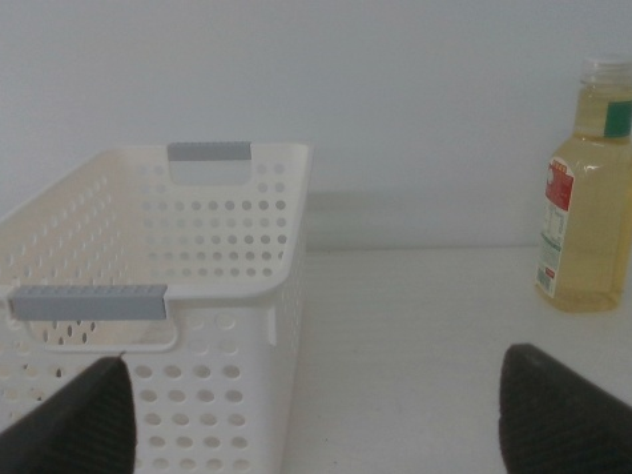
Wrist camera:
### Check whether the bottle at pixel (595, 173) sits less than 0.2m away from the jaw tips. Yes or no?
No

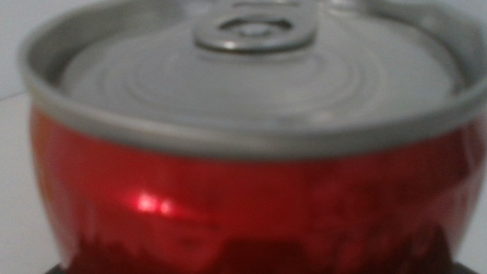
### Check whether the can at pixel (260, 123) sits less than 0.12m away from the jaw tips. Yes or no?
No

